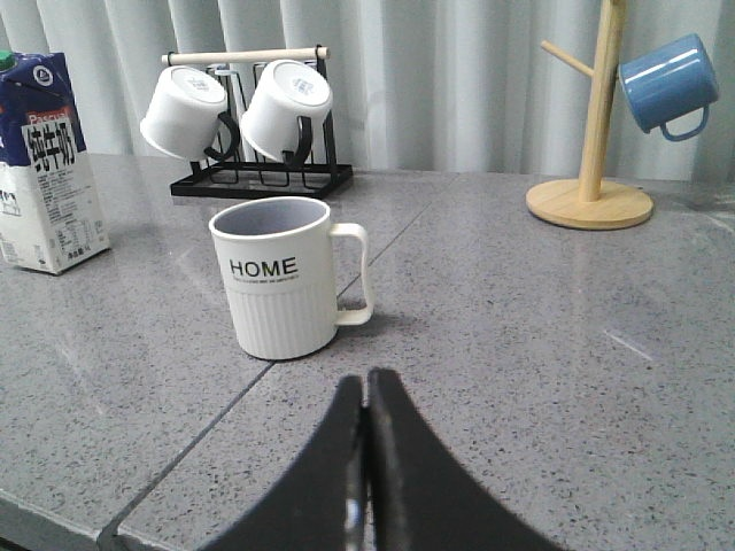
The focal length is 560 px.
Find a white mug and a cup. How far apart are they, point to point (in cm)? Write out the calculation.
White mug: pixel (187, 109), depth ~ 68.0 cm
Cup: pixel (271, 241), depth ~ 35.5 cm
Gap across the image ~ 22.8 cm
Depth gap = 68.0 - 35.5 = 32.5 cm
Straight-line distance = sqrt(gap across the image**2 + depth gap**2) = sqrt(22.8**2 + 32.5**2) = 39.7 cm
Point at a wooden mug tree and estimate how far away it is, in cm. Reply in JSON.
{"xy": [588, 201], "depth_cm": 60.7}
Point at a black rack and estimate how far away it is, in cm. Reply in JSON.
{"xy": [231, 178], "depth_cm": 80.4}
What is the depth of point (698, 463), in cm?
29.2
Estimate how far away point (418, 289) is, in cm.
48.0
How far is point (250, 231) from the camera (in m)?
0.419
